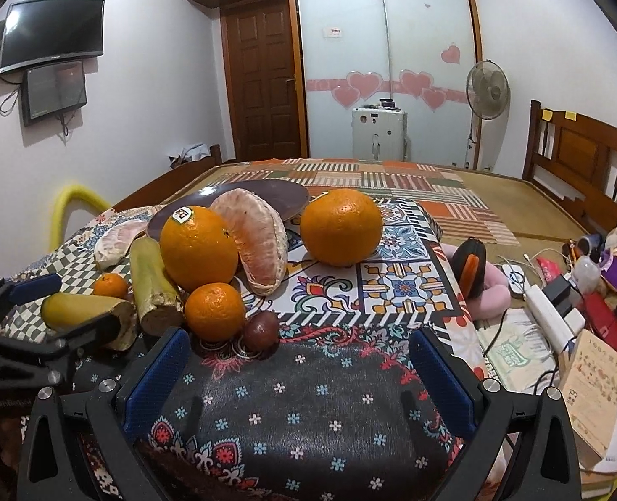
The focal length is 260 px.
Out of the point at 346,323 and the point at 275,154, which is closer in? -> point at 346,323
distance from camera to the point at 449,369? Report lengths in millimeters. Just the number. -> 76
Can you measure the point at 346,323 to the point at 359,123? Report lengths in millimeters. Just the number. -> 1740
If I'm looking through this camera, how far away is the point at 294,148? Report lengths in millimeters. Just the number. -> 2668
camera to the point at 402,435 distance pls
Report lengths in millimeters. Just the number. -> 93
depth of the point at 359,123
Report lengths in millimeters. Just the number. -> 1606
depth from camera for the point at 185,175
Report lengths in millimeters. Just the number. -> 1106
